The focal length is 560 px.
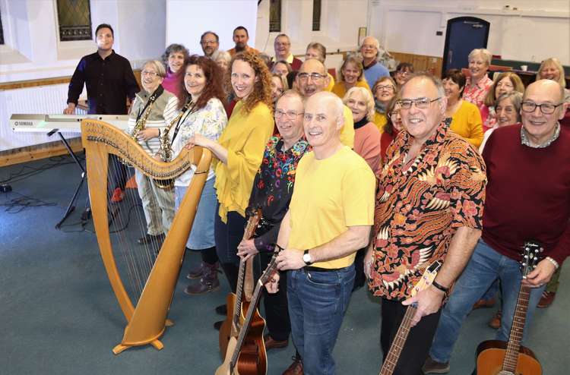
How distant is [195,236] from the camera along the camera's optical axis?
3504 millimetres

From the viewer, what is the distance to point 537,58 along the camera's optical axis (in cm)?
896

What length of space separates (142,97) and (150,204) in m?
0.84

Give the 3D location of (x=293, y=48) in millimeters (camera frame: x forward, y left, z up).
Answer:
(9742, -153, 2440)

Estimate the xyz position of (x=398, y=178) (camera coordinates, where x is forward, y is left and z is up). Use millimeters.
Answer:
(2178, -444, 34)

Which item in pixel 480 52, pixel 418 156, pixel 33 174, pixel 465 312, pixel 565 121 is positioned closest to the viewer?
pixel 418 156

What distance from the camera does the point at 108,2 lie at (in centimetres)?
707

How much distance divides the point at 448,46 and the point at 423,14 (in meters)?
0.82

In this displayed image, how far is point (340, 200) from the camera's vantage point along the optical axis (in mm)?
2180

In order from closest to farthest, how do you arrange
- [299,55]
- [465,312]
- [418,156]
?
[418,156] → [465,312] → [299,55]

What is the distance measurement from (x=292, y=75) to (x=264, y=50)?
15.7 feet

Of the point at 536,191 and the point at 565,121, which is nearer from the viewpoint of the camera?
the point at 536,191

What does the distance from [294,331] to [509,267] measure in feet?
3.43

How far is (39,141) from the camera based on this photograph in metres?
6.64

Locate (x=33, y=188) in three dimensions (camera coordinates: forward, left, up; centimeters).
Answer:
(576, 260, -1)

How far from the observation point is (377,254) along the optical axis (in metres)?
2.23

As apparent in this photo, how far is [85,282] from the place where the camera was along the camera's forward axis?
13.1ft

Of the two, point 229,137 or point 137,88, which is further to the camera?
point 137,88

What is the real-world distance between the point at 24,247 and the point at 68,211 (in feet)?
1.82

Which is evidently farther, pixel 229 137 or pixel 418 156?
pixel 229 137

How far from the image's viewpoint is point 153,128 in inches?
153

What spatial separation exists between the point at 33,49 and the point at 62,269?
3433 mm

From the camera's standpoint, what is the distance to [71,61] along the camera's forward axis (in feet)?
22.6
